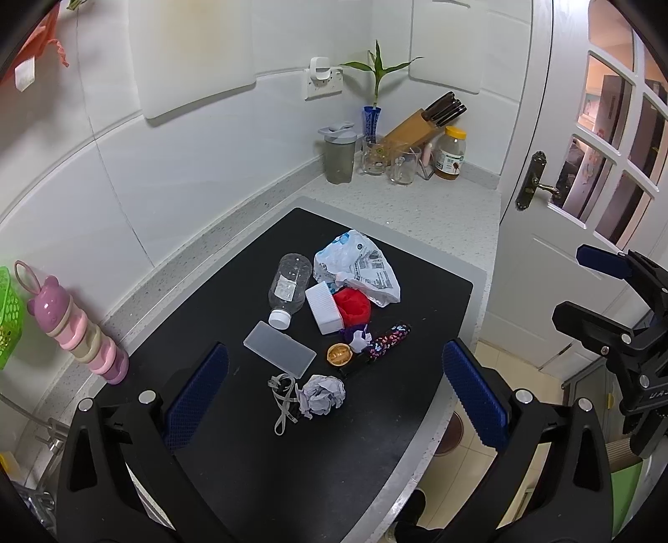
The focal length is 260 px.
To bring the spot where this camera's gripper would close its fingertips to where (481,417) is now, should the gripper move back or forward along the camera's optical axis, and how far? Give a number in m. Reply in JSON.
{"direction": "back", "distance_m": 0.063}

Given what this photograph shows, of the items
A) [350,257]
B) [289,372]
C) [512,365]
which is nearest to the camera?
[289,372]

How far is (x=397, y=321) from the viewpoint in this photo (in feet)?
1.336

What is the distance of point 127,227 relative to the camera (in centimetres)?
31.8

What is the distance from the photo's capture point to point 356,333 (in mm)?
353

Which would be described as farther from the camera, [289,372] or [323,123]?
[323,123]

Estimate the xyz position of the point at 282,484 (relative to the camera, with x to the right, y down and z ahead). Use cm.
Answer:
(-6.5, 27.1, 23.7)

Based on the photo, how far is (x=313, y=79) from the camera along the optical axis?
20.05 inches

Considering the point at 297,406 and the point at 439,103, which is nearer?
the point at 297,406

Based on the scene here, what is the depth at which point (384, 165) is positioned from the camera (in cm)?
70.7

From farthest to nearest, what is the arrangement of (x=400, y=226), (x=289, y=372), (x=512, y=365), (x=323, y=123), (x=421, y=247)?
(x=512, y=365), (x=323, y=123), (x=400, y=226), (x=421, y=247), (x=289, y=372)

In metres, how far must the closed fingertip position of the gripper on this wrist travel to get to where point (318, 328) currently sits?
0.275

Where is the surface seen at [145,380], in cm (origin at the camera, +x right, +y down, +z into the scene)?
(-31.1, 18.3, 31.3)

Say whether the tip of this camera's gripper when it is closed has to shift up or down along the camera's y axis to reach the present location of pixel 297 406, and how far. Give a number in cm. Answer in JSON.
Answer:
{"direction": "down", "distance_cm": 15.1}

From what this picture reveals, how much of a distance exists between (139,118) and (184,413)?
1.343ft

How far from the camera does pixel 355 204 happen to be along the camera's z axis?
63.0 cm

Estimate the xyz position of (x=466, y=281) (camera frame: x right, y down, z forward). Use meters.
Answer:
(0.269, 0.021, 0.466)

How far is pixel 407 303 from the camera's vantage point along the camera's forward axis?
0.433m

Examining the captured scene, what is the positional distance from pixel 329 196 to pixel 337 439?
21.91 inches

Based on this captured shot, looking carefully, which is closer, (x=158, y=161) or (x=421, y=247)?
(x=158, y=161)

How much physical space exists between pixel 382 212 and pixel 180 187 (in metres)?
0.454

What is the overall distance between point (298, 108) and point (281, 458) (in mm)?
696

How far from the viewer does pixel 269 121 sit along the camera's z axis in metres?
0.486

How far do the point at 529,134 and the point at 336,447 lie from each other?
0.936 metres

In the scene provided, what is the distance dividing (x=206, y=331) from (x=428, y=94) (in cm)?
90.6

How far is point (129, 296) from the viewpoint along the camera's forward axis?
35.6 cm

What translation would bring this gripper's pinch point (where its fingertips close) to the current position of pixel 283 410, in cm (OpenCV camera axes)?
(-6.7, 15.5, 17.7)
